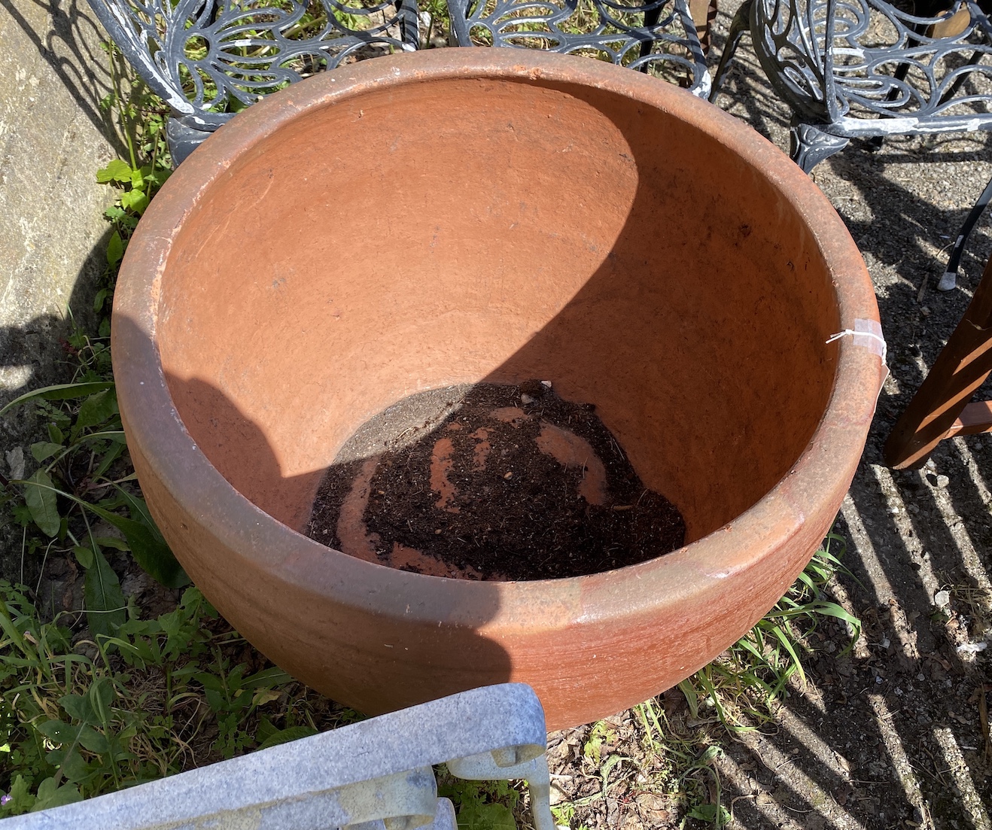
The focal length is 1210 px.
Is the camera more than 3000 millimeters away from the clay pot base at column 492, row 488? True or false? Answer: False
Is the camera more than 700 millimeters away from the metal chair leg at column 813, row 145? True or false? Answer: True
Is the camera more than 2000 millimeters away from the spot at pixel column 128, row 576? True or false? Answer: False
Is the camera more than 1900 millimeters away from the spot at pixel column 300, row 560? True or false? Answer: False
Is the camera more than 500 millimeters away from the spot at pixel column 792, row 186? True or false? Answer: True
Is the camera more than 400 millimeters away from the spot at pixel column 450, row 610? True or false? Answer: True
